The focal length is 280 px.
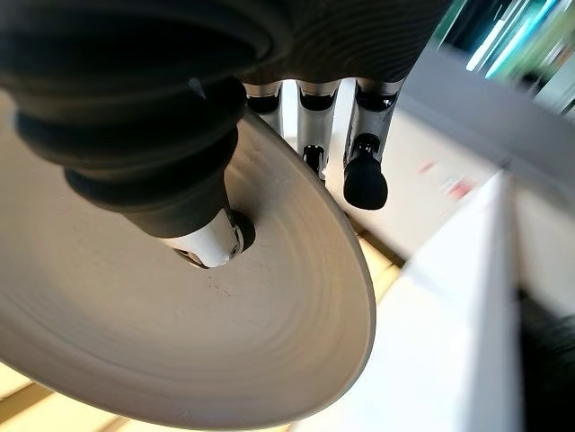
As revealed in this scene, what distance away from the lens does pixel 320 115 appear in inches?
5.96

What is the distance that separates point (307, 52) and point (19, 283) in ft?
0.675

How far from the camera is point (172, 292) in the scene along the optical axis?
161 mm

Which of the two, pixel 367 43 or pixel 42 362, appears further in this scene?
pixel 42 362

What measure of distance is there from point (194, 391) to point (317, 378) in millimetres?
80

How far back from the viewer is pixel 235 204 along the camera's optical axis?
0.363ft

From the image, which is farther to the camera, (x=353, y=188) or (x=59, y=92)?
(x=353, y=188)

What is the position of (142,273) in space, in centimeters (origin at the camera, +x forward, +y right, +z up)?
(15.7, -7.2, -2.5)

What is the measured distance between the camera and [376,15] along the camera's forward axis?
0.063 m

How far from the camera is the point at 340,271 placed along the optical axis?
10.9cm

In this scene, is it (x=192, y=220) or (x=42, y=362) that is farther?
(x=42, y=362)

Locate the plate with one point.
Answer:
(224, 361)

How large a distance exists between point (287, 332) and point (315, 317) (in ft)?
0.081

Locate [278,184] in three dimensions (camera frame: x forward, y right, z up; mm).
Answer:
(96, 1, 15)

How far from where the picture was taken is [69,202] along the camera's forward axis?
134mm

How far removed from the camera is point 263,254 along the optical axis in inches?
5.02

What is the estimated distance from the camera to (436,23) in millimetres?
73

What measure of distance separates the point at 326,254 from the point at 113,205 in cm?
7.4
